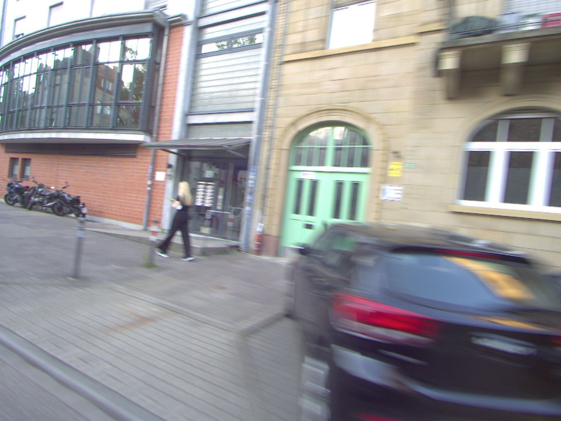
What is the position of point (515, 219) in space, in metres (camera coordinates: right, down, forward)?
(4.44, 0.16, 6.78)

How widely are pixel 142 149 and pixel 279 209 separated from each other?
6.24m

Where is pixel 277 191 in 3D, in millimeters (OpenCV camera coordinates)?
(-87, -499, 9745)

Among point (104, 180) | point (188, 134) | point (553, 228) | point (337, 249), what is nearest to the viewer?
point (337, 249)

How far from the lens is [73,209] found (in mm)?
12900

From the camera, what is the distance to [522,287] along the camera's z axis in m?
2.38

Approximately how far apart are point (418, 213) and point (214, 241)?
220 inches

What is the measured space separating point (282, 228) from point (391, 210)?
3.02 meters

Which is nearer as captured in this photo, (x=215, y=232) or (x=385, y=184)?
(x=385, y=184)

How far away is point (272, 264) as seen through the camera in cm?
869

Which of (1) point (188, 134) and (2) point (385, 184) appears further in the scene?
(1) point (188, 134)

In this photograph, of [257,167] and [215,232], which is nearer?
[257,167]

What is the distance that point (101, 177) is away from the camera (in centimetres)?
1367

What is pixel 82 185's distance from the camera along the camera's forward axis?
46.8ft

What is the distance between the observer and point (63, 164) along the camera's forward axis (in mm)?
15056

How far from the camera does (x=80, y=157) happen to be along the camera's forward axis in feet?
47.4

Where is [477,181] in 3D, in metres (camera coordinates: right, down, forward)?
(4.05, -0.56, 7.38)

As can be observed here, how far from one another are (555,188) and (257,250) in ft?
21.9

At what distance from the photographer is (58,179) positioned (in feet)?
49.8

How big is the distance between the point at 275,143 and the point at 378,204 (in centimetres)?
334

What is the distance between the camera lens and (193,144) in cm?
970

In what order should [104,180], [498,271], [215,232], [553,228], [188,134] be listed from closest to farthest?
[498,271], [553,228], [215,232], [188,134], [104,180]

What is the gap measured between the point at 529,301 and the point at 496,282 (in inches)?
7.9
